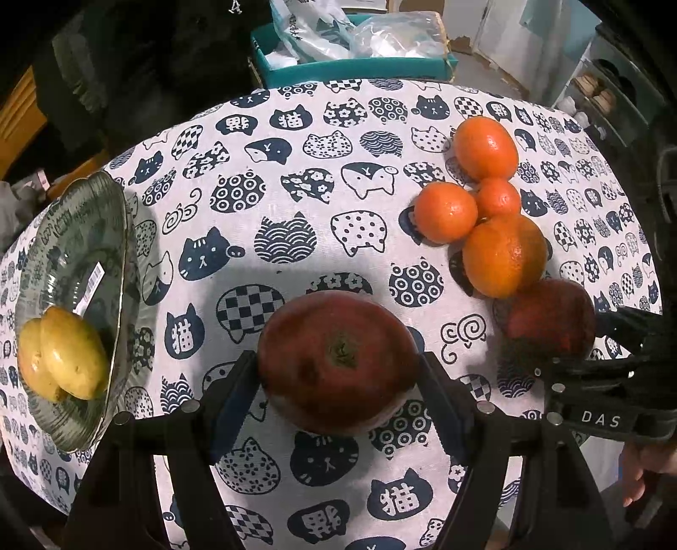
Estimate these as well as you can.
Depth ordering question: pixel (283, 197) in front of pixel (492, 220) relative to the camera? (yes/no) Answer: No
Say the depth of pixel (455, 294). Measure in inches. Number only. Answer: 6.7
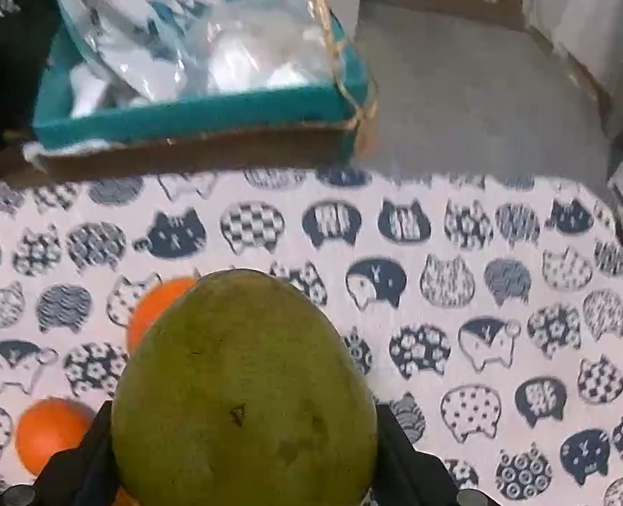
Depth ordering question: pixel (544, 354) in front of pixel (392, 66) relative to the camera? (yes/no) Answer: Yes
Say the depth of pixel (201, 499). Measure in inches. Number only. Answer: 2.7
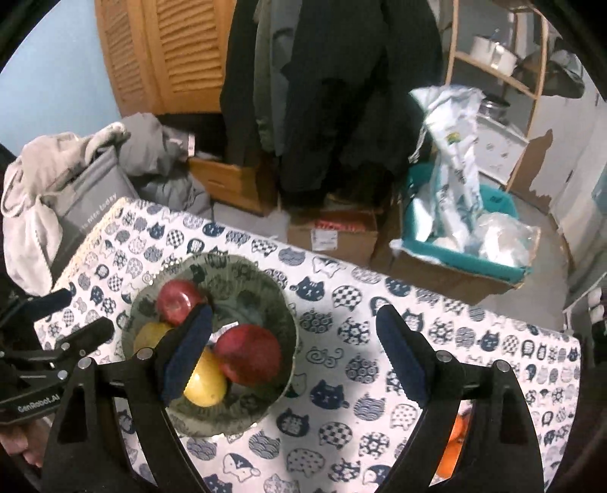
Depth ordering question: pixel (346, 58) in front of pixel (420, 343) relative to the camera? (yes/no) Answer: No
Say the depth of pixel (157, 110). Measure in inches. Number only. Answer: 26.0
